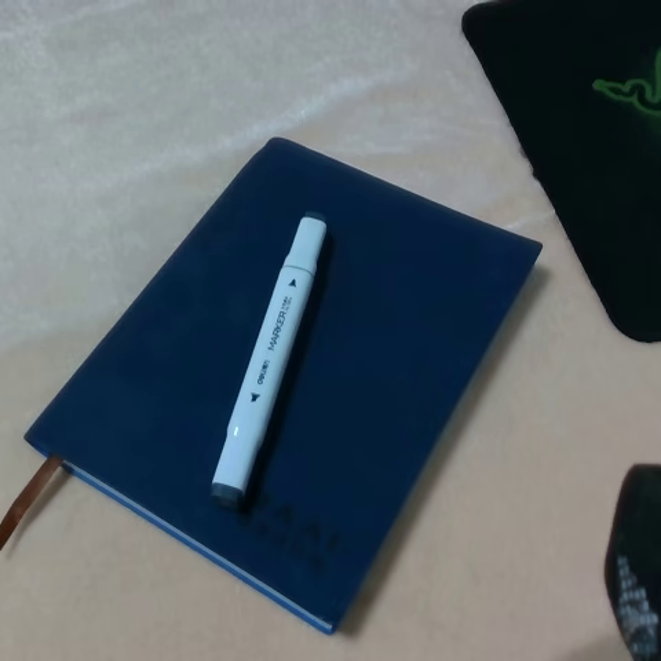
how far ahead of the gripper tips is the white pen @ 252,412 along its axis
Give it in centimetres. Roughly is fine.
21 centimetres
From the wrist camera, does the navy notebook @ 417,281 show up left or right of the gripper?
Right
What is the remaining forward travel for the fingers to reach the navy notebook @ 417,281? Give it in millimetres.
272 millimetres
